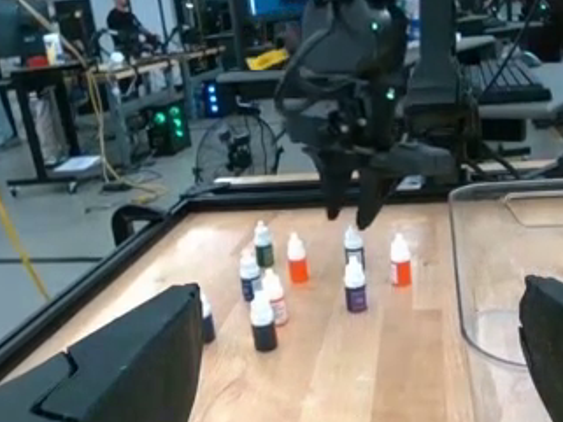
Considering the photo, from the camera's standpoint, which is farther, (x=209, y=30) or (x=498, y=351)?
(x=209, y=30)

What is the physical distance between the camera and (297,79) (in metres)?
0.467

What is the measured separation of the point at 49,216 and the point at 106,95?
3.796 feet

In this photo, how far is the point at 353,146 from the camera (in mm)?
505

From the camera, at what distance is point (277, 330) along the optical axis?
1.598ft

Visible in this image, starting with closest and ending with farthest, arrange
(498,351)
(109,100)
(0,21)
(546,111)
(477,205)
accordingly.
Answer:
(498,351)
(477,205)
(546,111)
(0,21)
(109,100)

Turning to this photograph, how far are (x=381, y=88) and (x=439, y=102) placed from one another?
23.0 cm

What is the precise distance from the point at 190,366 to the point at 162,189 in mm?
3659

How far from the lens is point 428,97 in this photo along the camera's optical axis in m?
0.682

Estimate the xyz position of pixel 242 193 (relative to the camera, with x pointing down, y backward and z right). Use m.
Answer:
(-0.027, -0.845, -0.056)

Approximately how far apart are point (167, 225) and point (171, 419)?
672mm

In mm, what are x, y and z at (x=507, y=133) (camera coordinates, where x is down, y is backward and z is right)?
(-136, -977, 398)

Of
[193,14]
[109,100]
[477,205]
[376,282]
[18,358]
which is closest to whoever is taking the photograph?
[18,358]

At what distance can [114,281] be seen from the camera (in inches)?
24.55

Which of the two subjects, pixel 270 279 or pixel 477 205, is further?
pixel 477 205

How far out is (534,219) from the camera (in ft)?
2.104

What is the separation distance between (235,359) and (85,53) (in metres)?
3.689

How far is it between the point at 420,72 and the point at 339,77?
0.264 m

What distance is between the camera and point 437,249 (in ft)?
1.956

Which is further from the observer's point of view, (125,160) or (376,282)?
(125,160)

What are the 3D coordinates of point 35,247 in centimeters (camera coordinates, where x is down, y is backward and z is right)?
(19.4, -307.8, -130.6)

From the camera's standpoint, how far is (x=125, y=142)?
425.9 centimetres

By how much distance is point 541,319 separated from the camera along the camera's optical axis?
0.095 m
